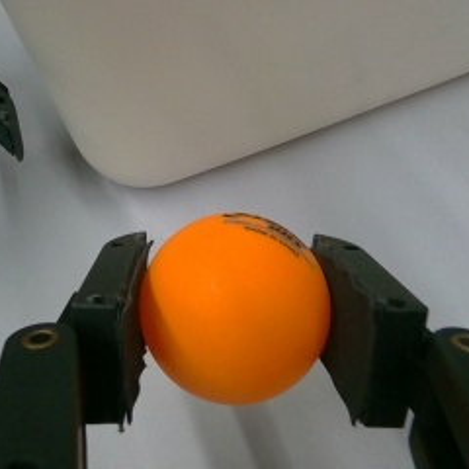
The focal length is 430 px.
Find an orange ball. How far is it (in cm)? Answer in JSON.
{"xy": [235, 303], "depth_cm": 6.4}
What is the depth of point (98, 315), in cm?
6.3
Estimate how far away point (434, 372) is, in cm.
6.1
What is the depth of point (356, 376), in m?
0.07
